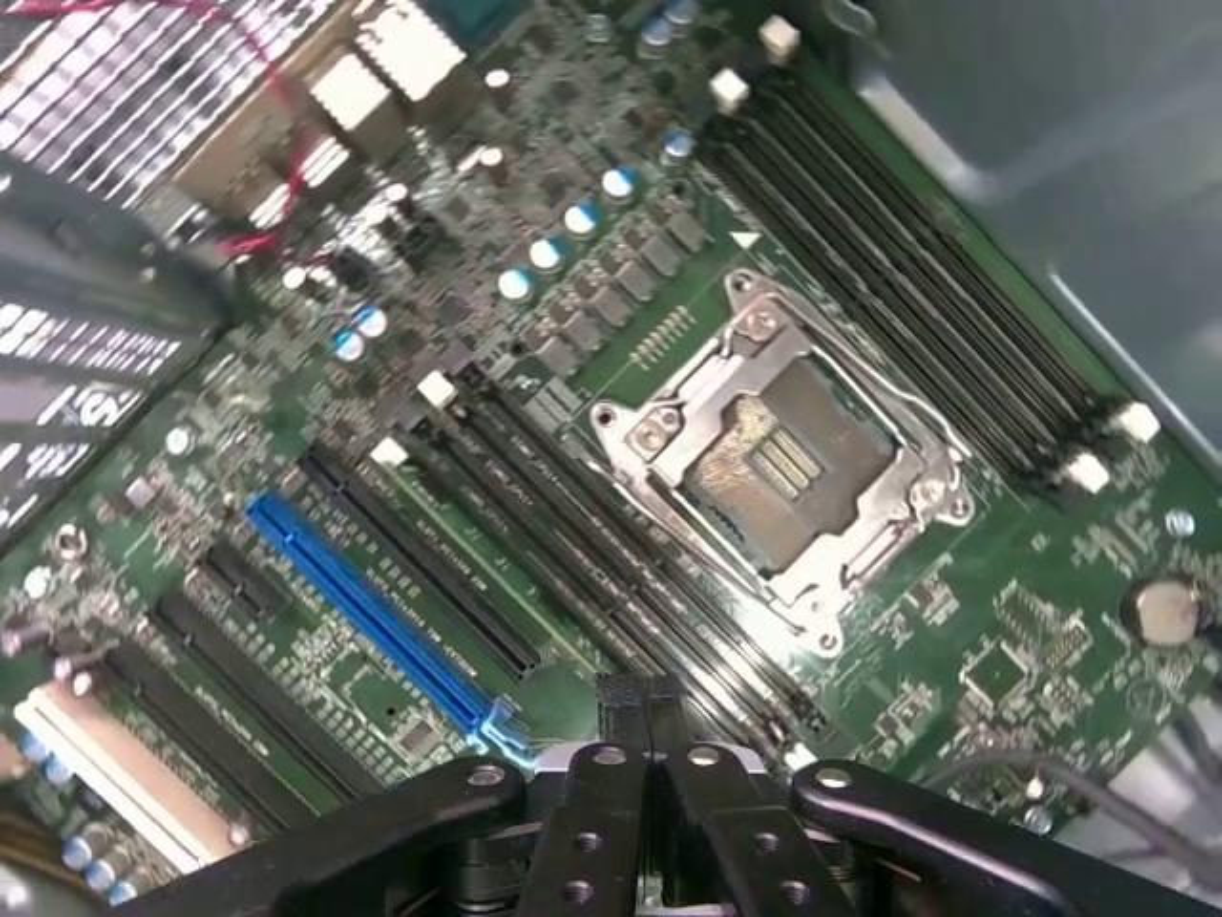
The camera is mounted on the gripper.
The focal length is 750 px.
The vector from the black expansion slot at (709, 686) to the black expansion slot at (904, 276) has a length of 13.6 cm.
